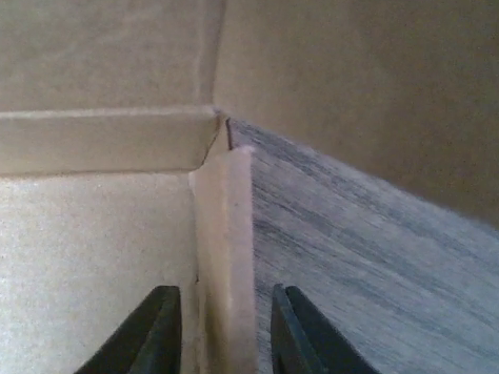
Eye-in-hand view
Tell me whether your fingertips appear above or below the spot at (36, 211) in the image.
below

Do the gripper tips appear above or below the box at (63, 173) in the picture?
below

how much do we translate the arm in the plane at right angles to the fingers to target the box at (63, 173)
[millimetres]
43 to the left, then 23 up

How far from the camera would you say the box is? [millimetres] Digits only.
107

